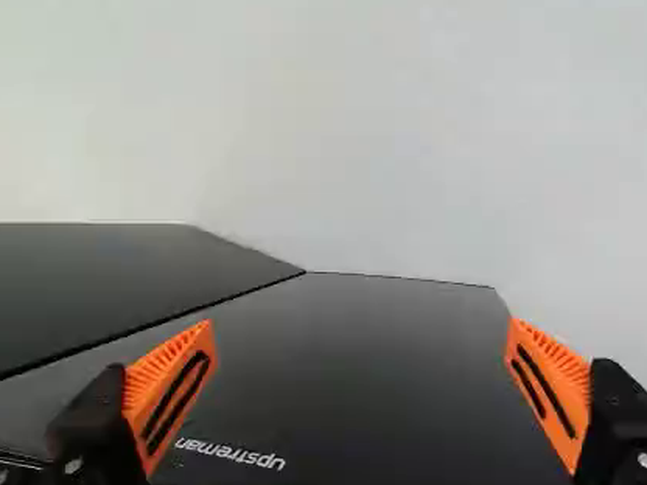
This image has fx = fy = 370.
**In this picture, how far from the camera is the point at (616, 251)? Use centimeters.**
77.6 cm

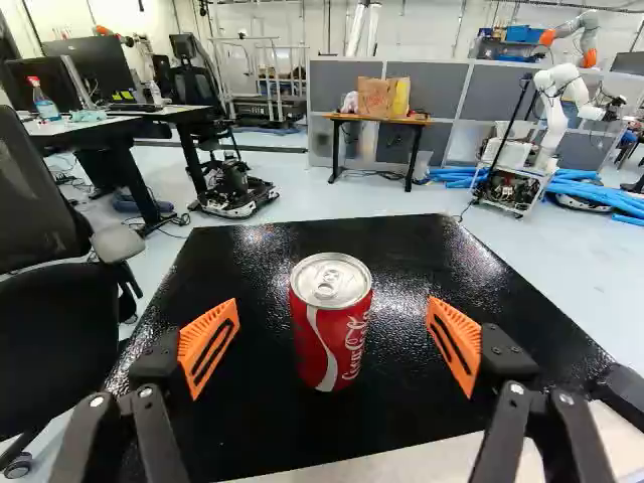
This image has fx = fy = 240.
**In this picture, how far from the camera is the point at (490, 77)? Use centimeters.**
238.1 cm

